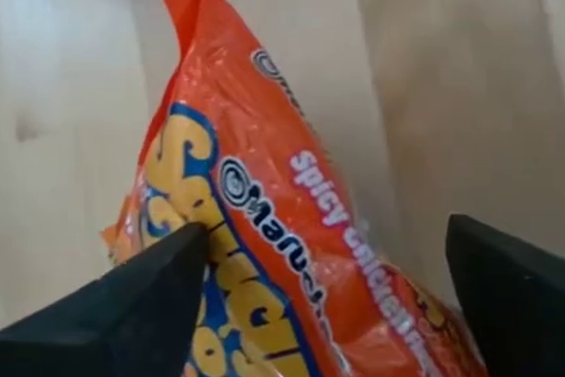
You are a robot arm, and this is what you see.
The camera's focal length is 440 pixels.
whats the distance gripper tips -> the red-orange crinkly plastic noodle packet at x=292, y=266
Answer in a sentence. The distance separating the red-orange crinkly plastic noodle packet at x=292, y=266 from the fingertips is 2 cm.
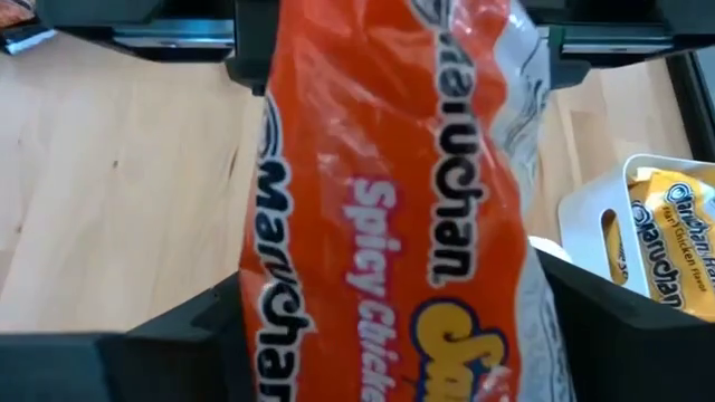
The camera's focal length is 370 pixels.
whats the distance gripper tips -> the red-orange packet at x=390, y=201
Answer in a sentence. The distance separating the red-orange packet at x=390, y=201 from the fingertips is 5 cm.
